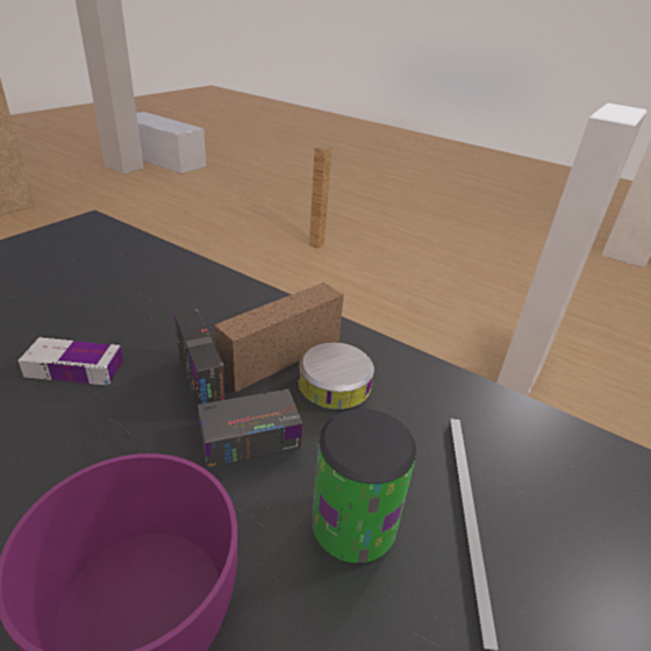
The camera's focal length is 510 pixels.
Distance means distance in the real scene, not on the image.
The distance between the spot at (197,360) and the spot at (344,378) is 158 millimetres.
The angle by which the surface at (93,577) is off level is 0 degrees.
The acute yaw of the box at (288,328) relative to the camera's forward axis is 45 degrees.
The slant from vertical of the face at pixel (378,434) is 90 degrees.
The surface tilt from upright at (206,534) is 13 degrees.
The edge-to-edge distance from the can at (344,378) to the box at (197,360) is 87 millimetres.
